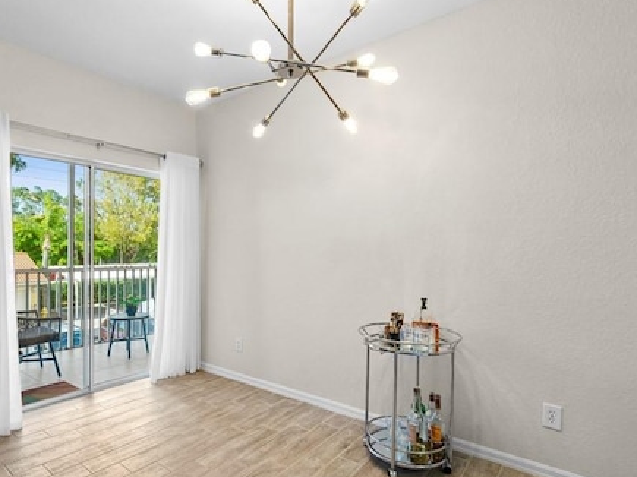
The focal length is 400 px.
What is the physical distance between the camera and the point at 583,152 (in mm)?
2314

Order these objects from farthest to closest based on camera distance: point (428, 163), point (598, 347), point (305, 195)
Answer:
point (305, 195) > point (428, 163) > point (598, 347)

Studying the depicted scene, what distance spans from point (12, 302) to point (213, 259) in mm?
1775

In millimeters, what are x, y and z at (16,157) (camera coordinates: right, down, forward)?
(-2268, -612, 2719)

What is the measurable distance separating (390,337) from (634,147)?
1542 millimetres

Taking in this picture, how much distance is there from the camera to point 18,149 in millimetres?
2659

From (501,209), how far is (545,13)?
1.09 m

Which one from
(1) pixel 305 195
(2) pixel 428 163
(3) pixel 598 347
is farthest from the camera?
(1) pixel 305 195

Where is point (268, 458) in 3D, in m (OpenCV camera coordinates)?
(-0.31, 1.32, 2.31)

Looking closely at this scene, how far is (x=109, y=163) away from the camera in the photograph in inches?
128

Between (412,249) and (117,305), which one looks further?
(117,305)

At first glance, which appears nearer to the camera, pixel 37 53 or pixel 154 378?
pixel 37 53

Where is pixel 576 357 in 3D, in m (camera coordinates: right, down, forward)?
(1.33, 0.64, 2.29)

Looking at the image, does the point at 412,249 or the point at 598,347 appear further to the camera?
the point at 412,249

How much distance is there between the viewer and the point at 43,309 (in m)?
3.00

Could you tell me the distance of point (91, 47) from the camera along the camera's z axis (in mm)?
2763

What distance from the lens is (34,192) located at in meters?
2.83

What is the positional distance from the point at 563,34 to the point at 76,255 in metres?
3.61

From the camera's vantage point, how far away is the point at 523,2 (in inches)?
98.4

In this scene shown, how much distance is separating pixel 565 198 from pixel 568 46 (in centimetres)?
81

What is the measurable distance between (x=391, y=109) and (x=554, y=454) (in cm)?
228

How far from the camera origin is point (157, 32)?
2.67 m

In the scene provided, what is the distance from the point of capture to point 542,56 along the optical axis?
8.01 feet
